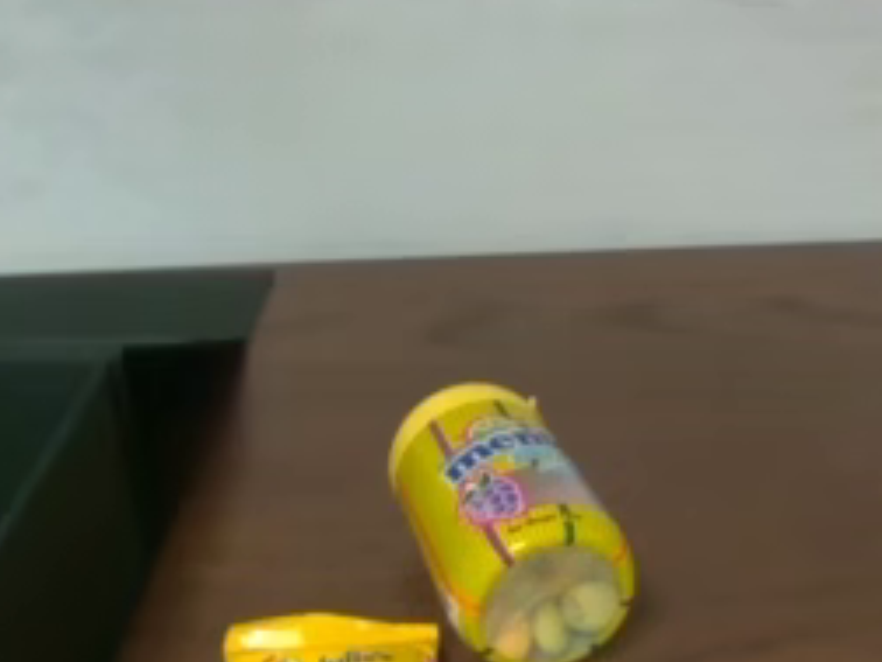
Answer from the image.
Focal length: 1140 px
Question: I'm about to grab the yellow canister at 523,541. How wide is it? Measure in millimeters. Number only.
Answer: 53

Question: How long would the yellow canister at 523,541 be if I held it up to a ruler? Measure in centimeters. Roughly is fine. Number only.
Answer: 10

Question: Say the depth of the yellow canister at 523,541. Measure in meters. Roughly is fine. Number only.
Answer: 0.31

